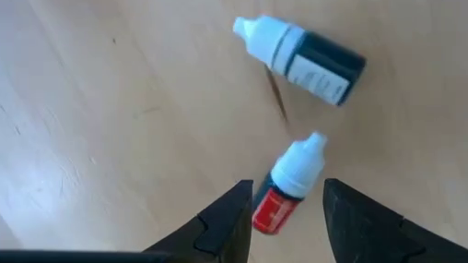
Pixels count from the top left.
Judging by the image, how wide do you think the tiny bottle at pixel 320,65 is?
18 mm
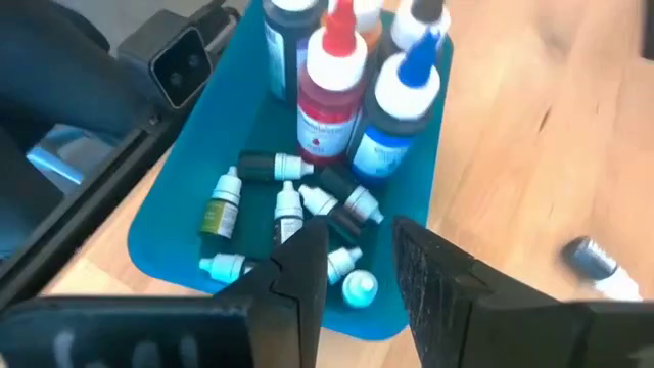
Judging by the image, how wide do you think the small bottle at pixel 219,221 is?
16 mm
